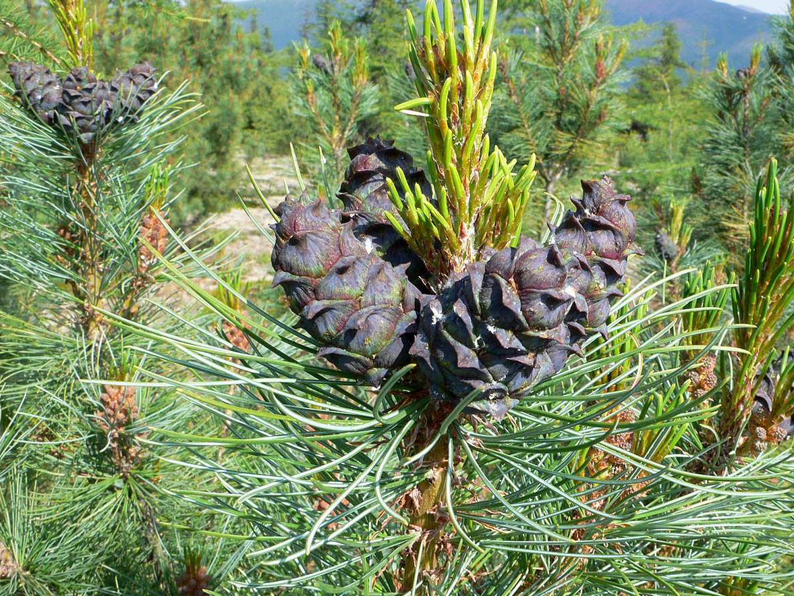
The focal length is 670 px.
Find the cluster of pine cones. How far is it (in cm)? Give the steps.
Position in the image: (459, 310)
Endpoints: (274, 268), (608, 307)
Span in pixels = √((608 - 274)² + (307 - 268)²) = 336 px
Real span ≈ 7.5 cm
Distance from the camera = focal length × real span / span in pixels = 670 × 7.5 / 336 = 15.0 cm
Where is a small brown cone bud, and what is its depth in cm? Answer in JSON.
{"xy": [193, 584], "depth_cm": 29.0}
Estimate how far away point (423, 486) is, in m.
0.18
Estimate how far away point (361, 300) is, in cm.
14.9
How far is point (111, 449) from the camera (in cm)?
33.4
